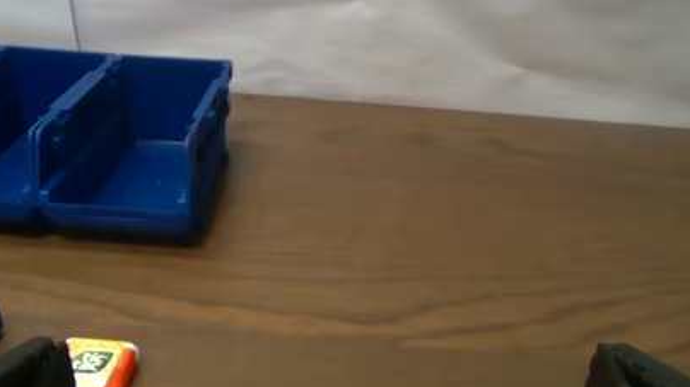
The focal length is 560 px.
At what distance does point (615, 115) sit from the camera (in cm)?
60.6

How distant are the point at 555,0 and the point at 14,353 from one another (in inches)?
22.12

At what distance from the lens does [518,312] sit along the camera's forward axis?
35.7 centimetres

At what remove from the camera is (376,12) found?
546 mm

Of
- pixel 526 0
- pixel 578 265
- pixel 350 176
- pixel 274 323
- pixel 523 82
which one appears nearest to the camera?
pixel 274 323

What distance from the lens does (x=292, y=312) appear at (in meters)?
0.34

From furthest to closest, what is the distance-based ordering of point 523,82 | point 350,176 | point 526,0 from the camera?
point 523,82 > point 526,0 > point 350,176

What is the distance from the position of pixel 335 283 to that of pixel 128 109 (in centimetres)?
24.6

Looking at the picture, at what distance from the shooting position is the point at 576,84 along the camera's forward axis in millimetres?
586

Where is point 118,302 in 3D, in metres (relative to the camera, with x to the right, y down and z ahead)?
(-0.135, 0.065, 0.334)

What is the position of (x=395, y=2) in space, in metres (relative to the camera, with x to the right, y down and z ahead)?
(0.049, -0.187, 0.541)

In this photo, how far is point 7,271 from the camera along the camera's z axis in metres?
0.35

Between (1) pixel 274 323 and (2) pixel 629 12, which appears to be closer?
(1) pixel 274 323

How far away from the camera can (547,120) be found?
0.62 m

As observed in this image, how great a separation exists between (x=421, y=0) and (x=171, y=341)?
392mm

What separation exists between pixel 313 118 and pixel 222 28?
5.07 inches

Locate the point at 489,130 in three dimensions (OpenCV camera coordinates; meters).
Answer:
(0.150, -0.066, 0.584)

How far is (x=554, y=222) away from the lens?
0.45 metres

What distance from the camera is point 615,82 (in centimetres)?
58.4

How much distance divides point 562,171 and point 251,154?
28.6 centimetres

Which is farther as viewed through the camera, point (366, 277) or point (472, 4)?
point (472, 4)

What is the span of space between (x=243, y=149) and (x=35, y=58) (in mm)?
189

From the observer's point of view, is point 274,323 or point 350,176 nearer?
point 274,323
